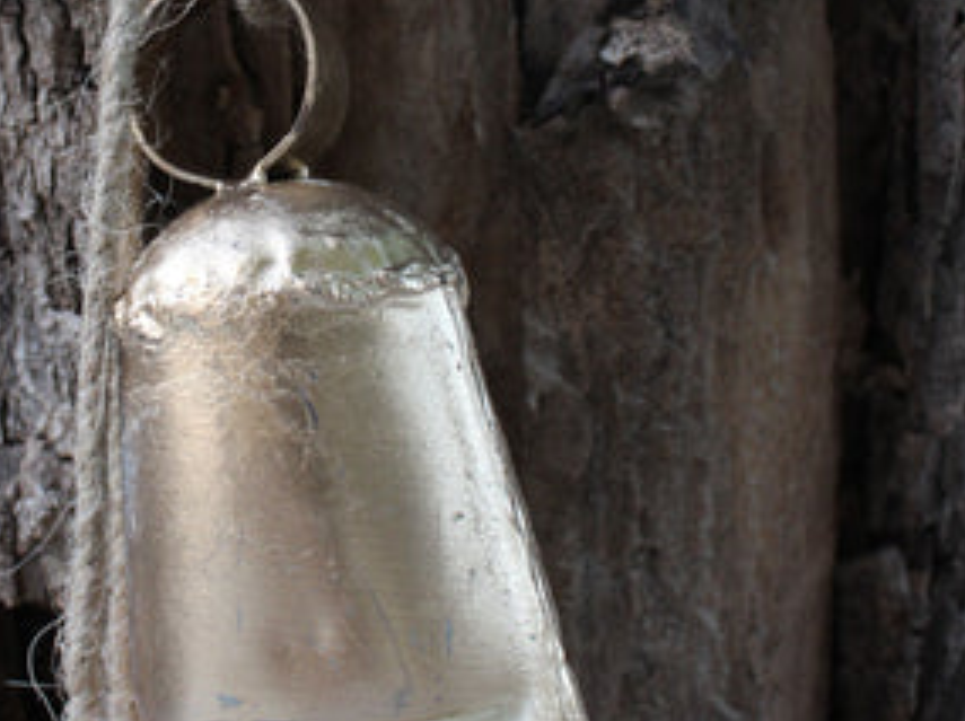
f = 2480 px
the bell top depth from viewpoint (centimeters): 39
the metal bell depth from viewpoint (centimeters): 39
the metal ring depth from viewpoint (centimeters): 41
the spot at (475, 18) depth from viewpoint (centimeters): 43
the spot at (746, 214) depth from viewpoint (centimeters): 44
